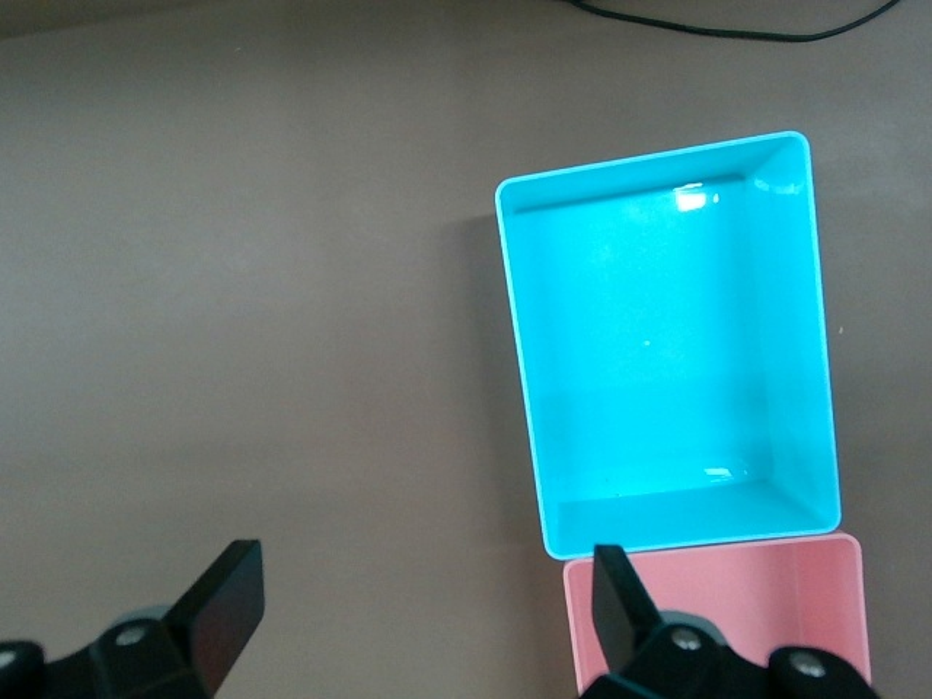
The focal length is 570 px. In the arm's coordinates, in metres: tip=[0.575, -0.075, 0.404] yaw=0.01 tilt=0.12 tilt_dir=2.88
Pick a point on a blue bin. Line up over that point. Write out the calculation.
Blue bin: at (664, 284)
Going straight down, the gripper lands at: (501, 376)
Gap right in the picture ≈ 0.160 m
Gap up in the picture ≈ 0.089 m
Picture right, in the arm's axes = (cos(yaw), sin(yaw)) = (cos(0.01), sin(0.01)) = (1.000, 0.010)
Picture up, in the arm's axes = (-sin(yaw), cos(yaw)) = (-0.010, 1.000)
Move = gap right · picture right + gap up · picture up = 0.160 · (1.000, 0.010) + 0.089 · (-0.010, 1.000) = (0.159, 0.091) m
Target = tip + move = (0.575, -0.075) + (0.159, 0.091) = (0.734, 0.016) m
Length of the move = √(0.159² + 0.091²) = 0.183 m
Lined up to begin with (within 0.02 m)? 0.183 ≥ 0.02, so no
